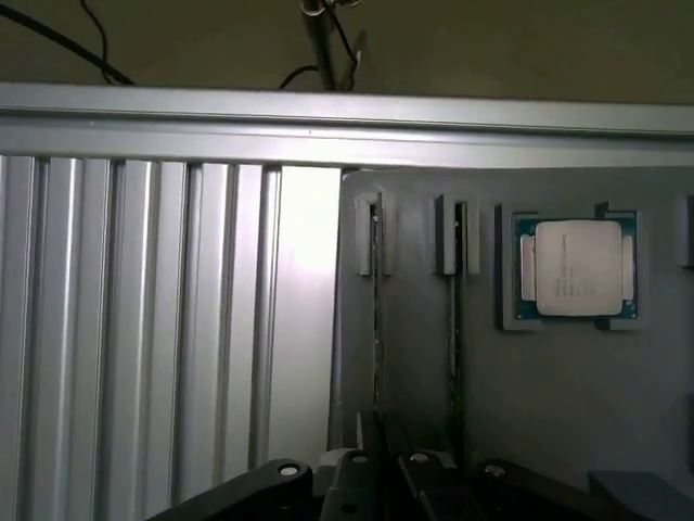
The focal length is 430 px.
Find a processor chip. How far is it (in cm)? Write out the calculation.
Position in the image: (579, 261)
Edge pixels: (579, 220), (579, 316)
Size in the image = 316 - 220 = 96 px
Actual size: about 4.3 cm
Depth = focal length * actual size / size in the image = 430 * 4.3 / 96 = 19.3 cm
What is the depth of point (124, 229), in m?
0.218
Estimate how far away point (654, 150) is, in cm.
20.9
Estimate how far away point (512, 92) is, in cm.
102.1
